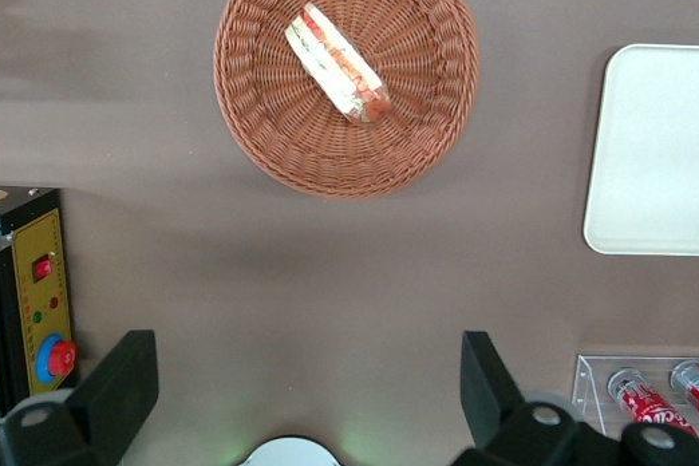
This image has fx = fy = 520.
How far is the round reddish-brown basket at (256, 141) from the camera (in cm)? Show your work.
Physical size ≈ 29.2 cm
Edge pixels: (213, 63), (478, 63)
Apparent size = 478 - 213 = 265 px
Distance = focal length * physical size / apparent size = 520 * 29.2 / 265 = 57.3 cm
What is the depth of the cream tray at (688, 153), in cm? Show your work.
Physical size ≈ 26.8 cm
Edge pixels: (679, 254), (683, 45)
Apparent size = sqrt((683 - 679)^2 + (254 - 45)^2) = 209 px
Distance = focal length * physical size / apparent size = 520 * 26.8 / 209 = 66.7 cm
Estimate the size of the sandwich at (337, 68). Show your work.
Physical size ≈ 14.1 cm
Edge pixels: (296, 19), (377, 116)
Apparent size = sqrt((377 - 296)^2 + (116 - 19)^2) = 126 px
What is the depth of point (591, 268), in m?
0.685
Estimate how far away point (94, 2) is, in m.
0.608
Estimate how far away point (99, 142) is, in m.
0.647
